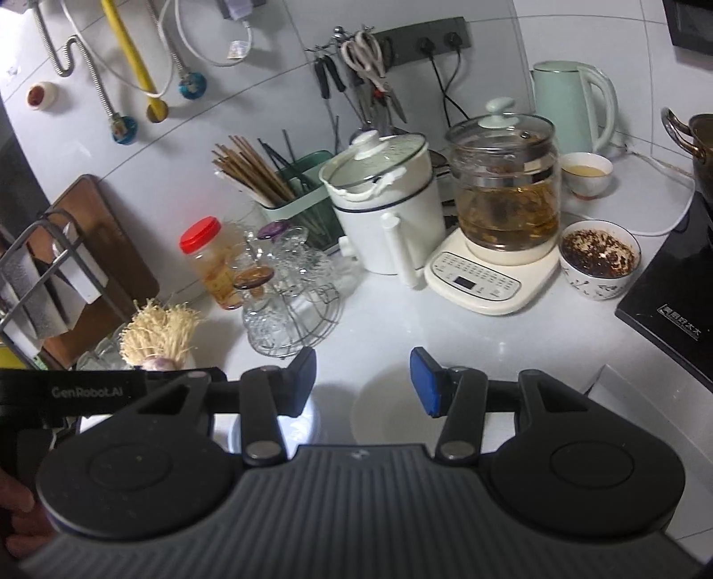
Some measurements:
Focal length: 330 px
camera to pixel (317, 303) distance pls 20.2 inches.
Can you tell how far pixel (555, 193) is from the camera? 13.9 inches.
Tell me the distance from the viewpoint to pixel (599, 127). 20.6 inches.
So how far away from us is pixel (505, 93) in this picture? 29.8 inches.
